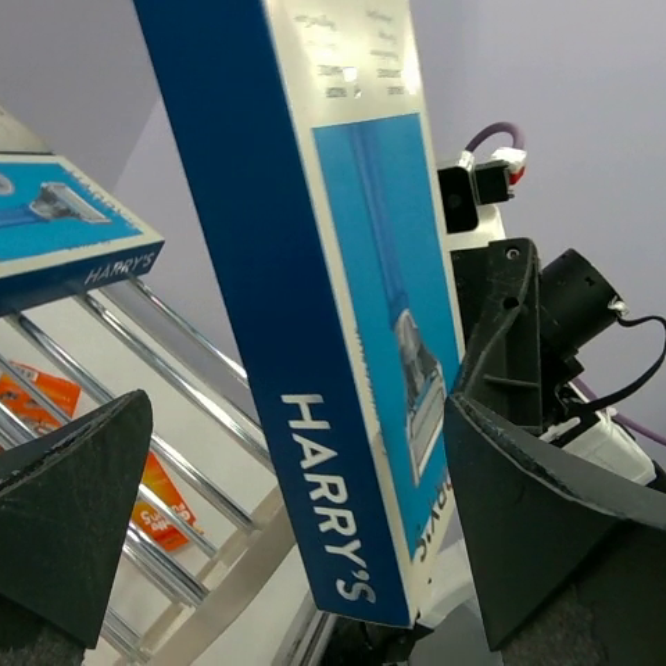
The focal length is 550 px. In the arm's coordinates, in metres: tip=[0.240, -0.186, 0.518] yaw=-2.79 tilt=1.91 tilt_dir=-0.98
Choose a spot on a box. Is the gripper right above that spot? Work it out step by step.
Box: at (348, 319)
Going straight down, the gripper lands at: (299, 402)
Gap right in the image ≈ -0.002 m
Gap up in the image ≈ 0.004 m
Image right, in the arm's axes = (cos(yaw), sin(yaw)) = (cos(-2.79), sin(-2.79)) = (-0.939, -0.344)
Image up, in the arm's axes = (-sin(yaw), cos(yaw)) = (0.344, -0.939)
Move = gap right · image right + gap up · image up = -0.002 · (-0.939, -0.344) + 0.004 · (0.344, -0.939) = (0.003, -0.003) m
Target = tip + move = (0.240, -0.186) + (0.003, -0.003) = (0.243, -0.189) m
Distance to move = √(0.003² + (-0.003)²) = 0.004 m
Lined up (within 0.02 m)? 0.004 < 0.02, so yes
